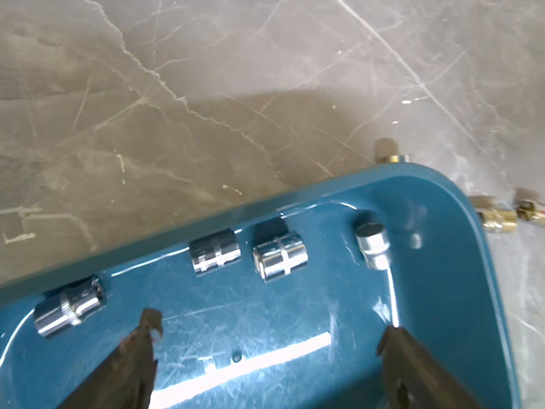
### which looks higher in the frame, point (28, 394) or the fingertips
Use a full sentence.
In the frame, the fingertips appear higher than point (28, 394).

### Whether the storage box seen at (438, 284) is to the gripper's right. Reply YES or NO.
YES.

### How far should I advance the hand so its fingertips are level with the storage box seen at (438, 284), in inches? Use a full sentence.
The forward distance from the fingertips along the approach axis to the storage box seen at (438, 284) is 2.4 in.

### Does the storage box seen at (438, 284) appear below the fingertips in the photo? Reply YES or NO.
NO.

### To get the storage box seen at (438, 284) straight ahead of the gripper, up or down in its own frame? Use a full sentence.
To aim directly at the storage box seen at (438, 284), the end effector must shift, in its own frame, down.

